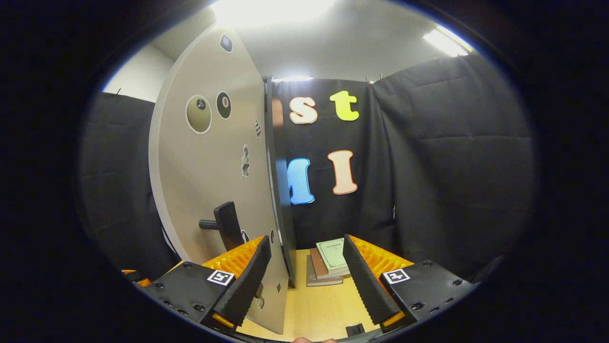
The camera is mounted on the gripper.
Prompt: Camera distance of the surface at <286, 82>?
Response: About 88.5cm

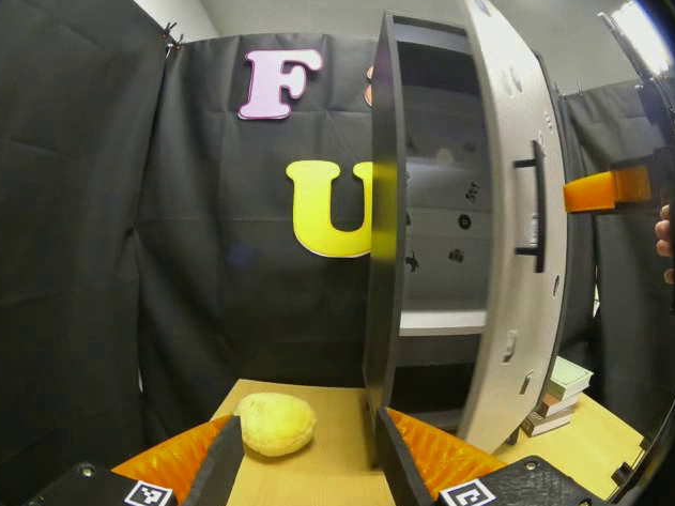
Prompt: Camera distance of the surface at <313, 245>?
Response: About 97.4cm

